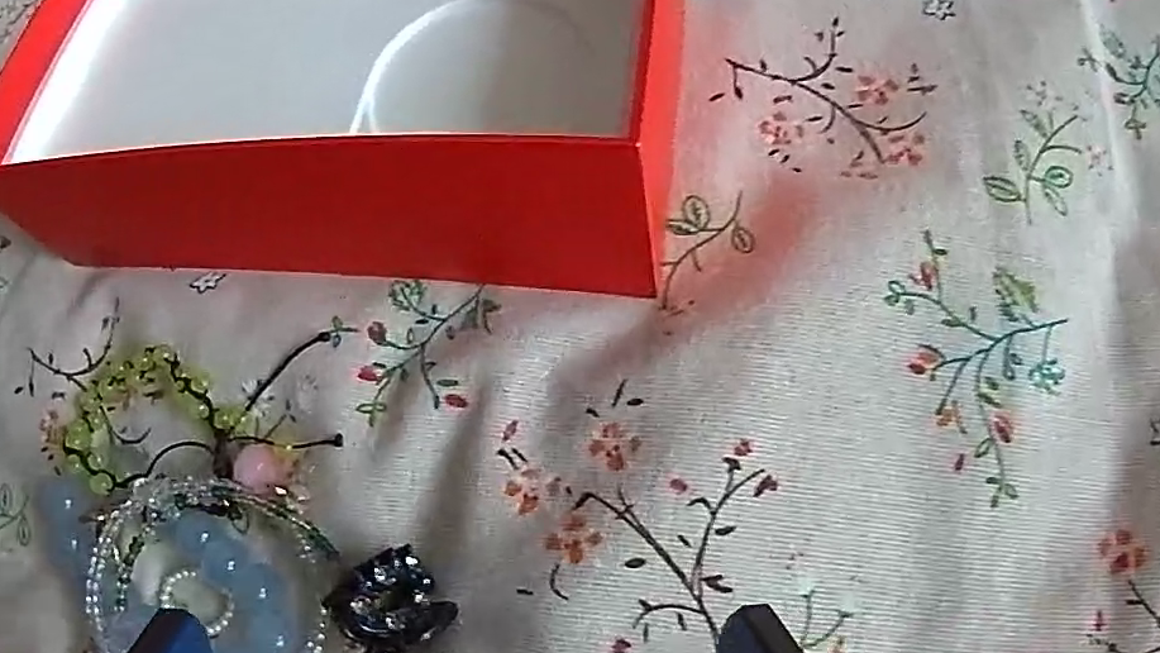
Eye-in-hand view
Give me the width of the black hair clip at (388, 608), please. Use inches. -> 0.9 in
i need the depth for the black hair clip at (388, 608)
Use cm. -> 15.9 cm
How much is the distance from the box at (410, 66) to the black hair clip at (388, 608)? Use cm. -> 11.9 cm
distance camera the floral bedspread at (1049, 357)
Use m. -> 0.134 m
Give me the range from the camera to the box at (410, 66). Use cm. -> 16.5 cm
